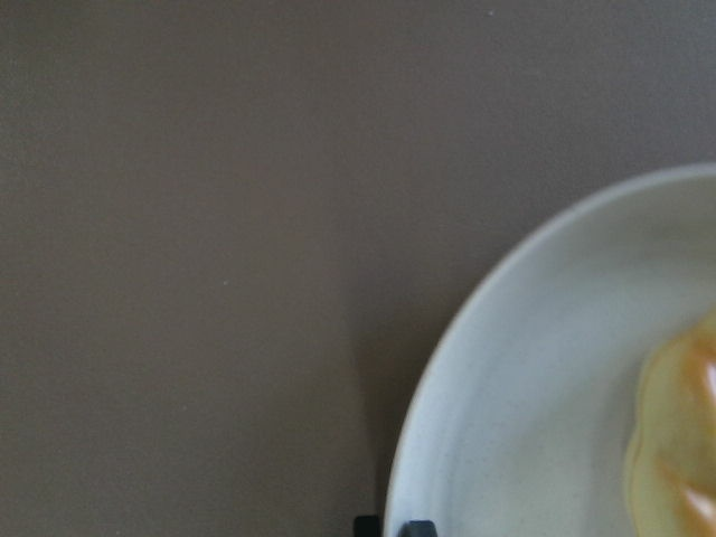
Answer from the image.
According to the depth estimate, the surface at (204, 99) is 16.7 cm from the camera.
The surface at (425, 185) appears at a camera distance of 16.7 cm.
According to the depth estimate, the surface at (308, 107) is 16.8 cm from the camera.
